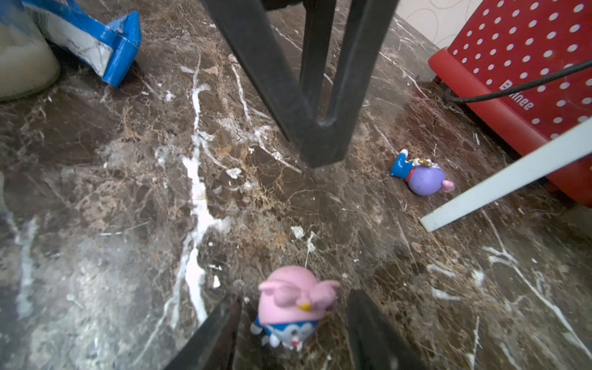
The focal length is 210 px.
Question: If this photo were turned upside down, which would then appear higher in it: the pink-hatted figurine seen at (297, 299) or the purple-hatted figurine seen at (422, 174)?
Answer: the pink-hatted figurine

Question: Does the left side of the frame lie nearer to the purple-hatted figurine seen at (422, 174) than the right side does?
Answer: no

Question: If the pink-hatted figurine seen at (297, 299) had been mistakenly moved to exactly where the purple-hatted figurine seen at (422, 174) is, which way would it need to go back in the image, left or right?
Answer: left

Question: A graduated filter darkens the photo progressively toward its bottom edge. Which of the pink-hatted figurine seen at (297, 299) or the purple-hatted figurine seen at (422, 174) gets darkened more?
Answer: the pink-hatted figurine

